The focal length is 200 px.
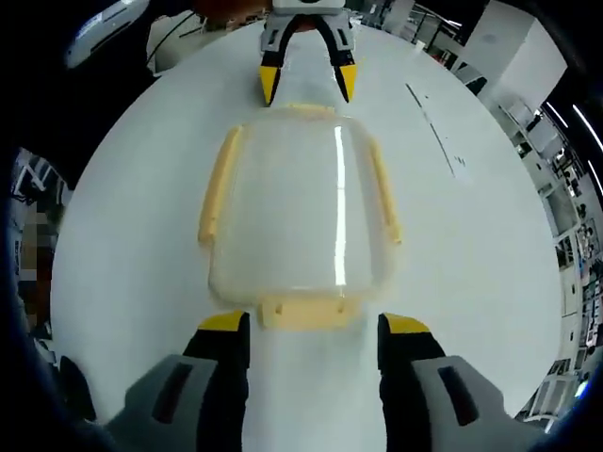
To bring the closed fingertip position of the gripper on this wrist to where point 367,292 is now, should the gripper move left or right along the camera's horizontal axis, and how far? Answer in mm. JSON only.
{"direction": "right", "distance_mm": 31}

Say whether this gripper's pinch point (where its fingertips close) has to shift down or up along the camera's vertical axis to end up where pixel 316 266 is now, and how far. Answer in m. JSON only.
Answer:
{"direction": "up", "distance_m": 0.028}

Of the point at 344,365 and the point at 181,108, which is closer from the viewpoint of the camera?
the point at 344,365

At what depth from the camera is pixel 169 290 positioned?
0.391 ft

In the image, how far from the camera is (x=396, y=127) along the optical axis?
0.24 metres

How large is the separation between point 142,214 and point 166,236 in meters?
0.04

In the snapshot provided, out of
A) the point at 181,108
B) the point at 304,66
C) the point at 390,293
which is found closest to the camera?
the point at 390,293

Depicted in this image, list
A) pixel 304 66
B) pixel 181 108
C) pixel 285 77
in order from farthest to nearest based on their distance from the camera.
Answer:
1. pixel 304 66
2. pixel 285 77
3. pixel 181 108

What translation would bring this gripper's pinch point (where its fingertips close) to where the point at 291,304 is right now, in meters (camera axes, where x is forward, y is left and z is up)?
(0.002, 0.025, 0.004)

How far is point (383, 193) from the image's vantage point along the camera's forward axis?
0.17 m

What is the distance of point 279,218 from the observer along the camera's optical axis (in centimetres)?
15.6

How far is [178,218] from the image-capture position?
0.467 ft

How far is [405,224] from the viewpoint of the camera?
0.17 meters

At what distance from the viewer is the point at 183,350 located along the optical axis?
0.10 m

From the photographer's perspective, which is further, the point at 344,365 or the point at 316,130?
the point at 316,130

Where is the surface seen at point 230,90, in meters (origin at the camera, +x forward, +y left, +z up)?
(0.224, 0.122, 0.207)

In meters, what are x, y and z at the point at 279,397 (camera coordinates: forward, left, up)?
(0.102, 0.023, -0.119)

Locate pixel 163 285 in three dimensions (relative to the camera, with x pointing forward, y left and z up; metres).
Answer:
(0.120, 0.117, -0.044)

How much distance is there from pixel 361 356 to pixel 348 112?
274 millimetres

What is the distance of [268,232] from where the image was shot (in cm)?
15.1

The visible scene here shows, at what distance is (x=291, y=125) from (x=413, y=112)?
230 mm

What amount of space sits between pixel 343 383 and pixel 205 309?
0.374 ft

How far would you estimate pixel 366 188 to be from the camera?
181 mm

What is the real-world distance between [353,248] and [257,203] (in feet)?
0.28

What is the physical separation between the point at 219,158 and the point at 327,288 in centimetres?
15.2

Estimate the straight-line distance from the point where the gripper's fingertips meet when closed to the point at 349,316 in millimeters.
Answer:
18

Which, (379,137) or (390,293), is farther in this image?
(379,137)
